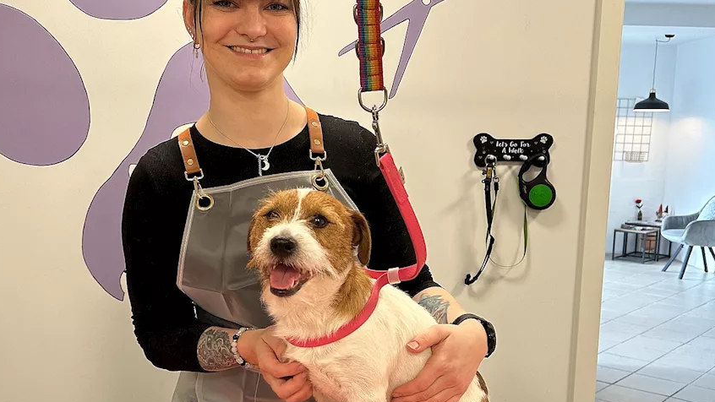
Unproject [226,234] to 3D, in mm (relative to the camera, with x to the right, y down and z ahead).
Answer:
(-270, 69, 1211)

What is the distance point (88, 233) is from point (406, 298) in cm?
127

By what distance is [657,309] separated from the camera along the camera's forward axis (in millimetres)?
6059

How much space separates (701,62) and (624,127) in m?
1.44

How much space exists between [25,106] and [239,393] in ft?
3.81

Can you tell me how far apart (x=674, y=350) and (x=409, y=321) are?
4.54m

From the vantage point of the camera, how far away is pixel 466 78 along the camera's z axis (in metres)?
1.98

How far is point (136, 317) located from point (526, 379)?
54.9 inches

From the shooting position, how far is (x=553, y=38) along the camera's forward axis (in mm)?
1970

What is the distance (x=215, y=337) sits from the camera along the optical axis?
118 centimetres

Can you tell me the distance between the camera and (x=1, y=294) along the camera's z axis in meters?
1.92

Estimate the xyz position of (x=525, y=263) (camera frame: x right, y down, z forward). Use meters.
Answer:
(0.57, 0.21, 2.05)

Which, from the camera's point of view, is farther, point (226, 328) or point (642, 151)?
point (642, 151)

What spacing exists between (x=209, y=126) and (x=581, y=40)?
1322 millimetres

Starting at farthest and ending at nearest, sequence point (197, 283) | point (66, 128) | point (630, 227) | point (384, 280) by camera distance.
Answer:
1. point (630, 227)
2. point (66, 128)
3. point (197, 283)
4. point (384, 280)

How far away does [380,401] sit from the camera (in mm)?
1008

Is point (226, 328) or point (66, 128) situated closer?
point (226, 328)

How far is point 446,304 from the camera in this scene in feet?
3.97

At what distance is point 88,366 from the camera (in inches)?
77.4

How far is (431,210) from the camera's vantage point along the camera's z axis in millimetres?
2017

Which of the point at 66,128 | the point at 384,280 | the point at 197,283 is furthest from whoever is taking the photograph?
the point at 66,128

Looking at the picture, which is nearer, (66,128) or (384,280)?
(384,280)

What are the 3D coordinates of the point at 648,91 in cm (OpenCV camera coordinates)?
(453, -170, 943)
